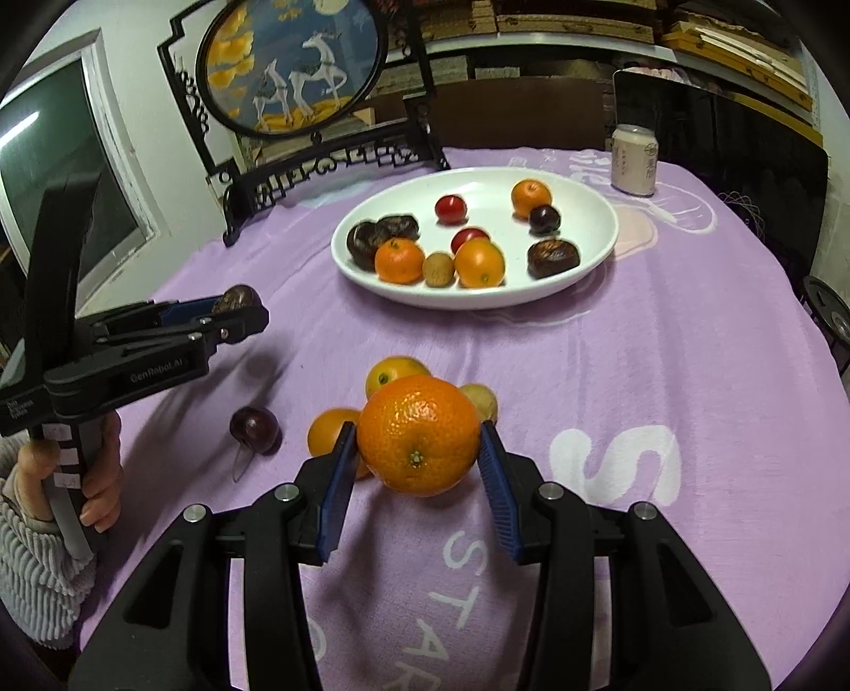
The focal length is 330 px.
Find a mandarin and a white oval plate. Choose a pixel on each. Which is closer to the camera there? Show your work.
Mandarin: at (418, 434), depth ≈ 10.0 cm
White oval plate: at (583, 191), depth ≈ 27.3 cm
Comparison: 10.0 < 27.3
Closer to the camera: mandarin
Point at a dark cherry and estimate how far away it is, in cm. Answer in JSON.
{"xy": [255, 428], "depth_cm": 16.7}
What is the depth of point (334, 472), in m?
0.086
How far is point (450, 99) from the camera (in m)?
0.898
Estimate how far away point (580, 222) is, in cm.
26.4
